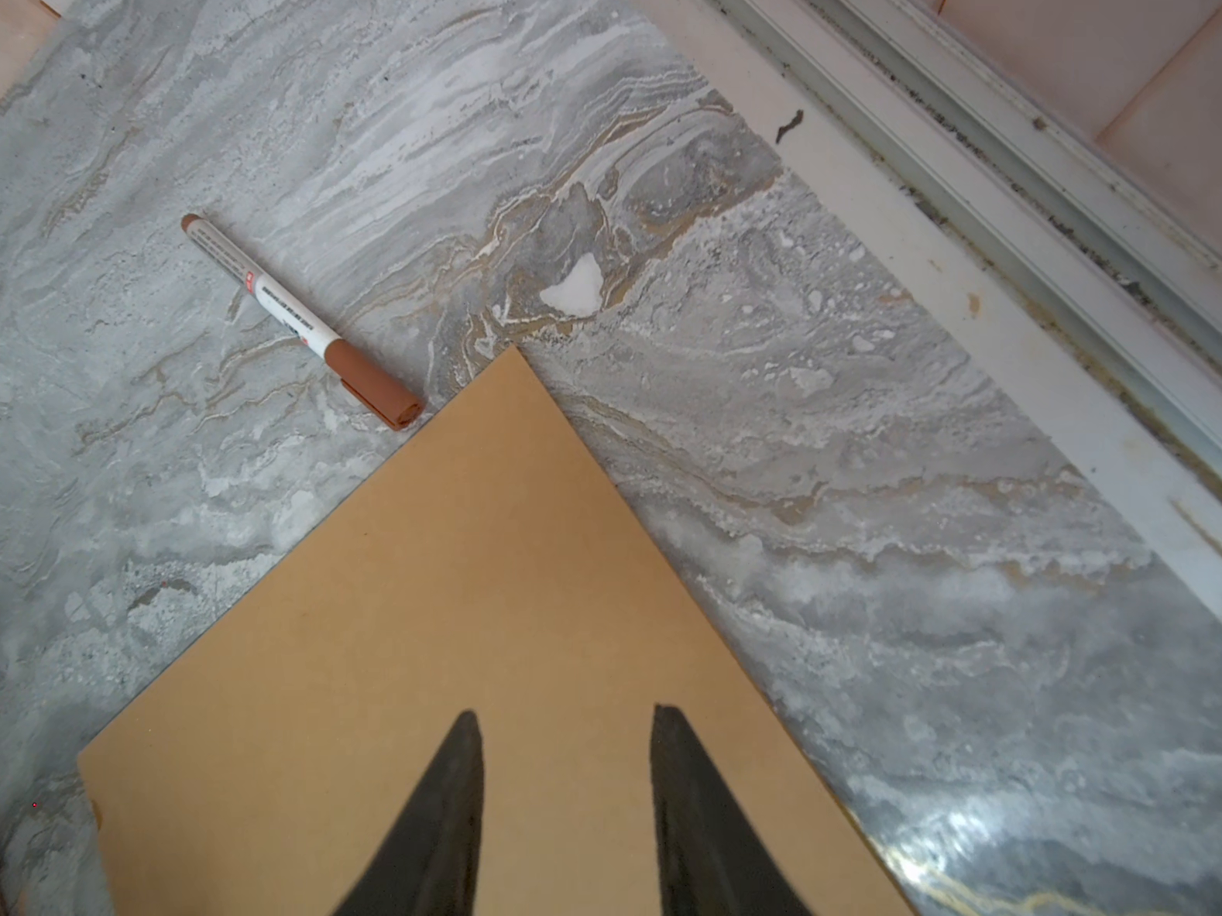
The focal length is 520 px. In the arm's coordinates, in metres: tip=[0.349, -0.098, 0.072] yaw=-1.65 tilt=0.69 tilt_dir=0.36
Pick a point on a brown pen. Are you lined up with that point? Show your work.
Brown pen: pixel (299, 320)
Going straight down, the gripper lands at: (641, 664)
Offset right in the picture ≈ -0.127 m
Offset up in the picture ≈ 0.106 m
Picture right, in the arm's axes = (cos(yaw), sin(yaw)) = (cos(-1.65), sin(-1.65)) = (-0.079, -0.997)
Picture up, in the arm's axes = (-sin(yaw), cos(yaw)) = (0.997, -0.079)
Move = offset right × picture right + offset up × picture up = -0.127 × (-0.079, -0.997) + 0.106 × (0.997, -0.079) = (0.116, 0.118) m
New position = tip + move = (0.349, -0.098) + (0.116, 0.118) = (0.465, 0.020) m
Length of the move = √(0.116² + 0.118²) = 0.165 m
Lined up (within 0.02 m)? 0.165 ≥ 0.02, so no
